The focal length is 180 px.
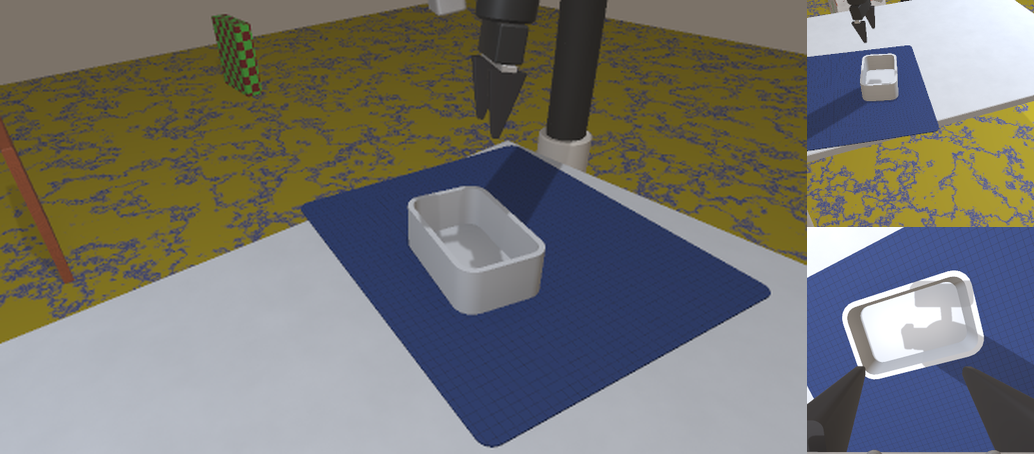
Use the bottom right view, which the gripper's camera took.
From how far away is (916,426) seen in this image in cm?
33.2

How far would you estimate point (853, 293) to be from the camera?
285 millimetres

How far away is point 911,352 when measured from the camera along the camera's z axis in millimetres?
302

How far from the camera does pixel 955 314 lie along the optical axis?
290 mm

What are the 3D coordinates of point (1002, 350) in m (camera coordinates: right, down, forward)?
(0.126, 0.016, 0.305)

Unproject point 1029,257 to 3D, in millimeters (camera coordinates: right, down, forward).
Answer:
(153, -118, 279)

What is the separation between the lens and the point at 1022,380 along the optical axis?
315 millimetres

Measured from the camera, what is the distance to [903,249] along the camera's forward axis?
273 mm

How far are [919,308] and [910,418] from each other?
0.638 ft

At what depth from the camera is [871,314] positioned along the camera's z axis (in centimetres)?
28.9

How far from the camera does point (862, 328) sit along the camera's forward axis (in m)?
0.288

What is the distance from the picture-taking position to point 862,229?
0.882 ft

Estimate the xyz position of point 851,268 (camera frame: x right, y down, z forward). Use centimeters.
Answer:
(-11.0, -11.3, 27.7)

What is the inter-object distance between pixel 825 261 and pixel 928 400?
0.934 ft
